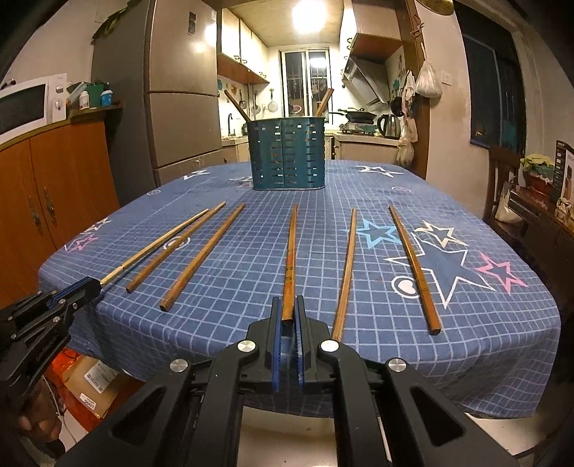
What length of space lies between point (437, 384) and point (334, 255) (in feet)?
0.49

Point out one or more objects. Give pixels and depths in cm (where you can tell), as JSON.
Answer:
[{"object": "teal slotted utensil holder", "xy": [289, 158], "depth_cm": 38.8}, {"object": "chair", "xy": [498, 187]}, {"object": "fridge", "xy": [183, 108], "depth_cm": 84.1}]

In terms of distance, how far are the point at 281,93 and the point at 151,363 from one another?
146.28 inches

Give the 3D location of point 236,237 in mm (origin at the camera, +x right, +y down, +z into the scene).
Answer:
(-58, -9, 254)

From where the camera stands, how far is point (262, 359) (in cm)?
7.3

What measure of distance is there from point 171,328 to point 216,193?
35.5 centimetres

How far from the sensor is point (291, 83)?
2.88 m

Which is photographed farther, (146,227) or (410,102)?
(410,102)

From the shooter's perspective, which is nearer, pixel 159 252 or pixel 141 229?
pixel 159 252

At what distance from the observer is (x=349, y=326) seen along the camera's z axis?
132 millimetres

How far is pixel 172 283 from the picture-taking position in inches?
7.12

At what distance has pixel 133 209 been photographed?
41.7 cm

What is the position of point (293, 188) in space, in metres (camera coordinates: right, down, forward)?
(0.015, -0.107, 0.415)

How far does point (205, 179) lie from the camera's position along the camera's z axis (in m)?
0.59

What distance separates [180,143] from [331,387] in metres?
1.11

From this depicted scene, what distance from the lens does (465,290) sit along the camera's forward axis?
5.59 inches

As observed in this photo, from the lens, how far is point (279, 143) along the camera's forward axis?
377mm
